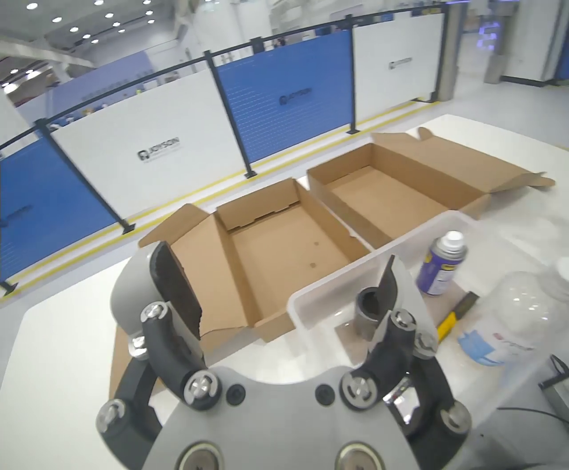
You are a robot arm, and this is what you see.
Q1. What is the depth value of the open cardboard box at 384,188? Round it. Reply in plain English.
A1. Close to 0.53m.

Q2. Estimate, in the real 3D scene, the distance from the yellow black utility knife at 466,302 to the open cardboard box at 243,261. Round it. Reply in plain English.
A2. roughly 0.39m

